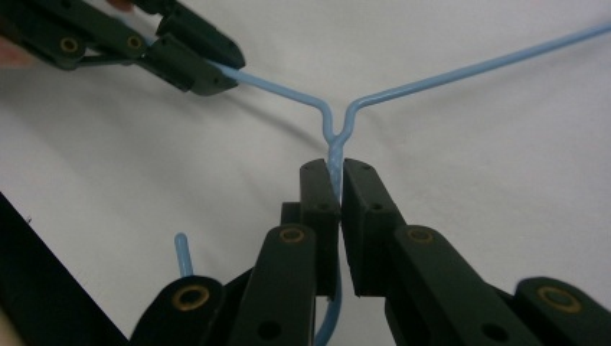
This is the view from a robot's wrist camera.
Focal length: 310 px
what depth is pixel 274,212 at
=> I'd estimate 0.164 meters.
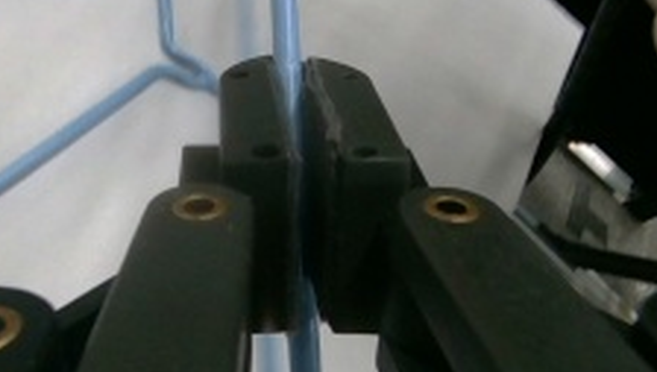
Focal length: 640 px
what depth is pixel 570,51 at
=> I'd estimate 0.437 meters.
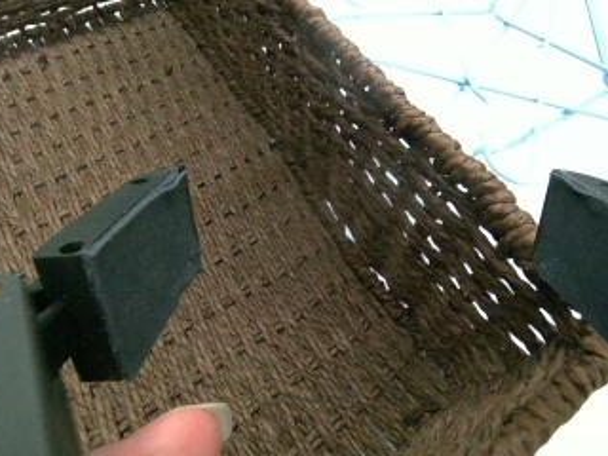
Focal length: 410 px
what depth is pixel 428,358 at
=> I'd estimate 0.203 meters.
